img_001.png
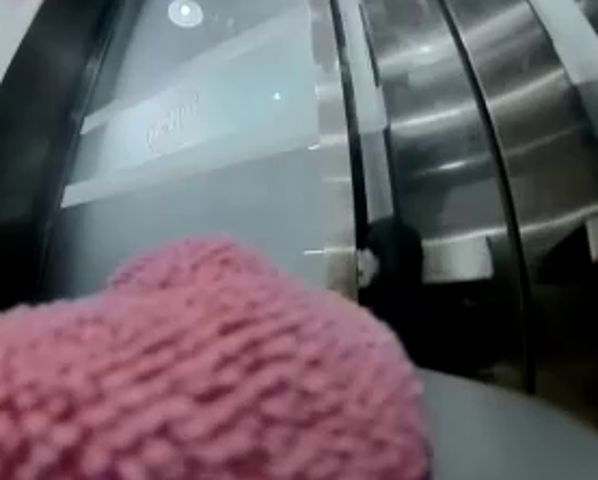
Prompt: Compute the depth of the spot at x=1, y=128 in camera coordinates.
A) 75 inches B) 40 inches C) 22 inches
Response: C) 22 inches

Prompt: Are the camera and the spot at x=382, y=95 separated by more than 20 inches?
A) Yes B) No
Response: B) No

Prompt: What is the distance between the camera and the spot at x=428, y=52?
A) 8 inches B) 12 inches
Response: B) 12 inches

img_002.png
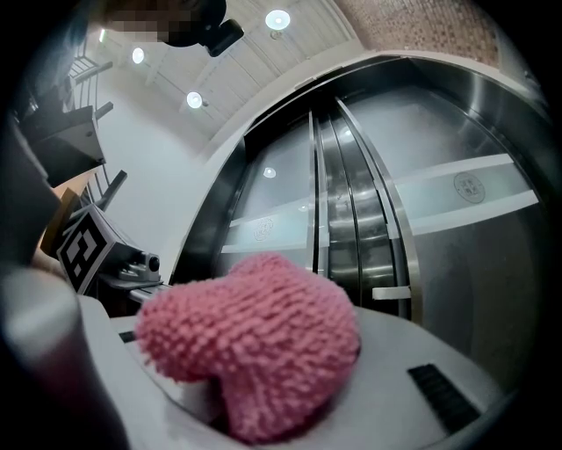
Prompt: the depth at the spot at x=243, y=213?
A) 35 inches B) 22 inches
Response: A) 35 inches

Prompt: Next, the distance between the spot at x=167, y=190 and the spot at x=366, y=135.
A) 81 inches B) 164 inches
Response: B) 164 inches

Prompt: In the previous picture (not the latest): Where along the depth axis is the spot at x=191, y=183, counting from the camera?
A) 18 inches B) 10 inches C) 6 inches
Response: A) 18 inches

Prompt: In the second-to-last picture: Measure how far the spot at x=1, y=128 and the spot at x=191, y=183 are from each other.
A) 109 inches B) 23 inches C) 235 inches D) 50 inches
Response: B) 23 inches

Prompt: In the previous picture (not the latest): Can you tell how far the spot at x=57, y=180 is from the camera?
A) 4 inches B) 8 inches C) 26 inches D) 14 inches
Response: C) 26 inches

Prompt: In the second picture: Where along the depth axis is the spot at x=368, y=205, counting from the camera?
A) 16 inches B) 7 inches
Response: A) 16 inches

